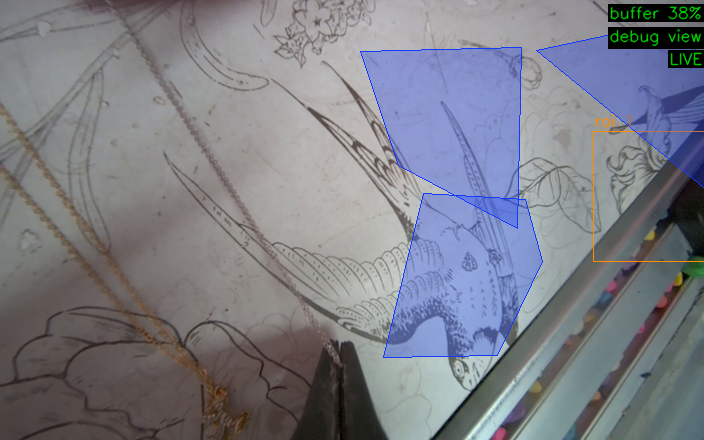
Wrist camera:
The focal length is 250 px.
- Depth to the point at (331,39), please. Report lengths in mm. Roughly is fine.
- about 119 mm
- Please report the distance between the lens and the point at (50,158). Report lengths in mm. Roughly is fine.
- about 90 mm
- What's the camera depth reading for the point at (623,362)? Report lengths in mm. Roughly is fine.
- about 133 mm
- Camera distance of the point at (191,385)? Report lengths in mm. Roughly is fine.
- about 92 mm
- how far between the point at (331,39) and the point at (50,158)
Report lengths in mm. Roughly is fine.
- about 122 mm
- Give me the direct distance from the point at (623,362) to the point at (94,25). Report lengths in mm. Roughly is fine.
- about 293 mm
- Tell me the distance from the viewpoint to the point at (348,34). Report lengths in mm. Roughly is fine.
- about 121 mm
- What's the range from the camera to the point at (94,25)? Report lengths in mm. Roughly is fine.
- about 98 mm
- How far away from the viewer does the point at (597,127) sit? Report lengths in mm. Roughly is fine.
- about 149 mm
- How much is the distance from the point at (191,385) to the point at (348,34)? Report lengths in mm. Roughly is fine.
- about 157 mm
